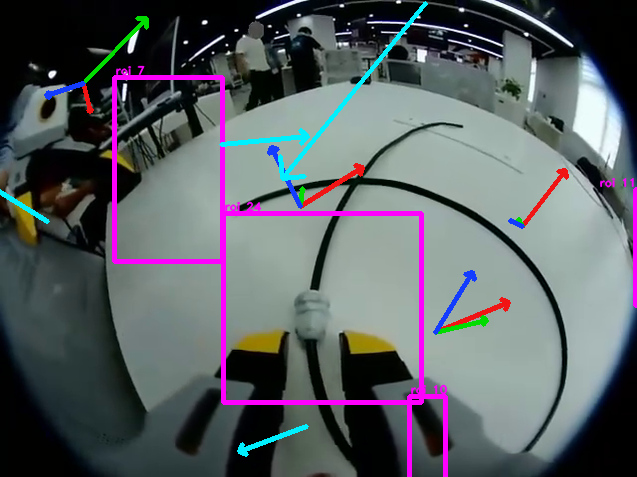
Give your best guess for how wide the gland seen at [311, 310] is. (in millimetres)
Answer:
23
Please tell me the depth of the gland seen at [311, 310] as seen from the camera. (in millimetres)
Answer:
127
